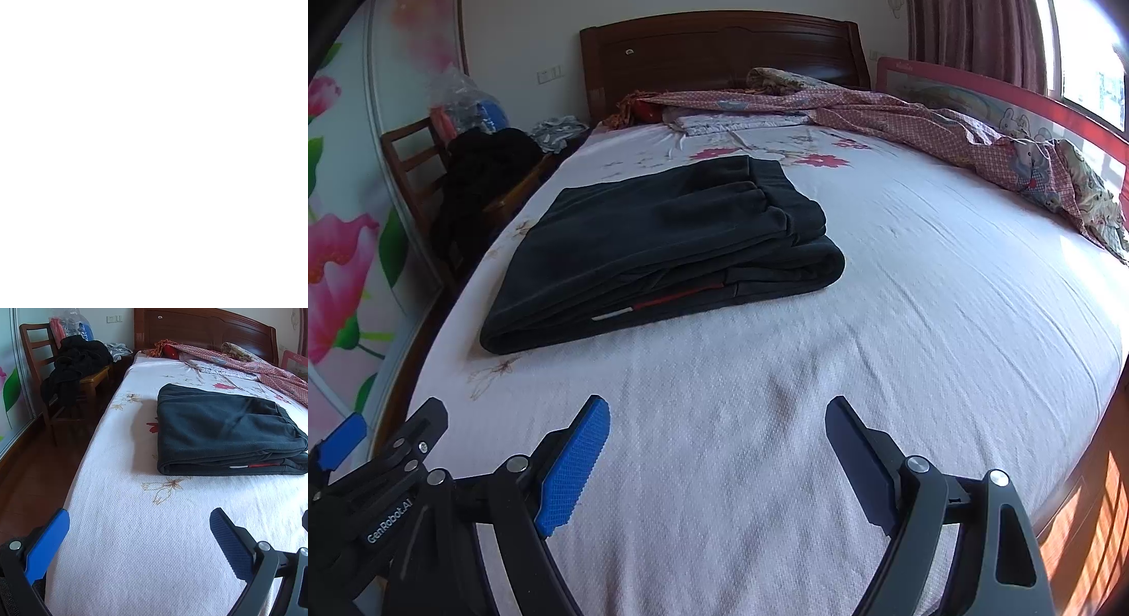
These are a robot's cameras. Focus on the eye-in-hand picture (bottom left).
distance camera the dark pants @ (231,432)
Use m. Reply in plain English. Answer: Looking through the camera, the dark pants @ (231,432) is about 0.247 metres away.
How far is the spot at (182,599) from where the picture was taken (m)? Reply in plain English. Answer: From the viewpoint of this photo, the spot at (182,599) is 0.121 metres away.
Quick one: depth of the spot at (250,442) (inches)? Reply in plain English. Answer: In this image, the depth of the spot at (250,442) is roughly 8.7 inches.
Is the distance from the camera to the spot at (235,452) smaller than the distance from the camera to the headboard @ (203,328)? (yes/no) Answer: yes
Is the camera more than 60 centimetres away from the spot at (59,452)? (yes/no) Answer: yes
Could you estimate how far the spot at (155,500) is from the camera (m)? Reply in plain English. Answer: The distance between the lens and the spot at (155,500) is 0.208 metres.
